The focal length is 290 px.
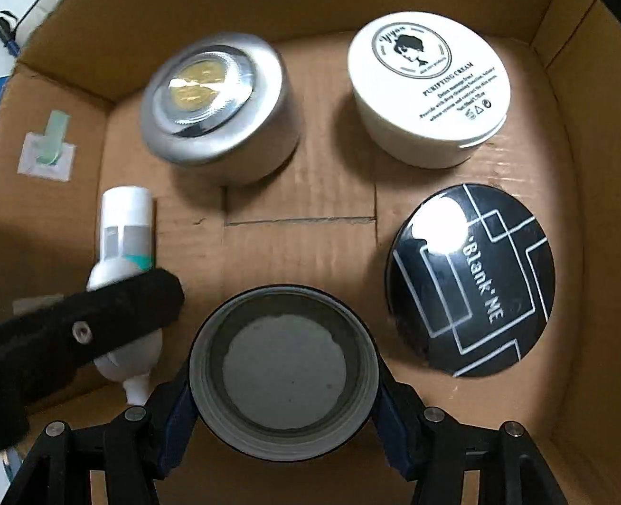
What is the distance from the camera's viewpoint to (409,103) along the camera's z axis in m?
0.10

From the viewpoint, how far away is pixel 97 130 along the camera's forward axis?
0.554 ft

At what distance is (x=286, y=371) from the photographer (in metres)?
0.08

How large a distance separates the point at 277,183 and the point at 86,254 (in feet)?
0.50

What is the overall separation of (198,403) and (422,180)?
0.417 ft

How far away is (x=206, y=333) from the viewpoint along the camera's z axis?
85mm

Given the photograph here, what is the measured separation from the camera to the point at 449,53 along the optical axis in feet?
0.32

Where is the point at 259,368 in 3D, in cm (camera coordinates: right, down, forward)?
(-1.6, 3.6, 8.5)

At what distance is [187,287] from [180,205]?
0.05 meters

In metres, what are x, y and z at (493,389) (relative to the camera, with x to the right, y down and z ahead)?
(0.091, 0.063, 0.110)

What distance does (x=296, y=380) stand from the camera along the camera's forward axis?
0.08 m

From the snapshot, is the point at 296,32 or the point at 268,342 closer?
the point at 268,342

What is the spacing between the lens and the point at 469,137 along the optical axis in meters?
0.10

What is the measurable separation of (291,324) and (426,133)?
0.09 m

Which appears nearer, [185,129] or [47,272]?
[185,129]

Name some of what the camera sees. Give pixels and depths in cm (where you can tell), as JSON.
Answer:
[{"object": "black compact", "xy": [471, 281]}, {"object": "silver round light", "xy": [215, 104], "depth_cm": 9.2}, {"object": "round grey-rimmed jar", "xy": [284, 371], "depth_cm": 8.4}, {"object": "white cream jar", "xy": [428, 96], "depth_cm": 10.2}, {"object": "teal band", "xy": [143, 262]}]

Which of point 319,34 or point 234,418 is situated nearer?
point 234,418

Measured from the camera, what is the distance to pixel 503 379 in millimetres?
110
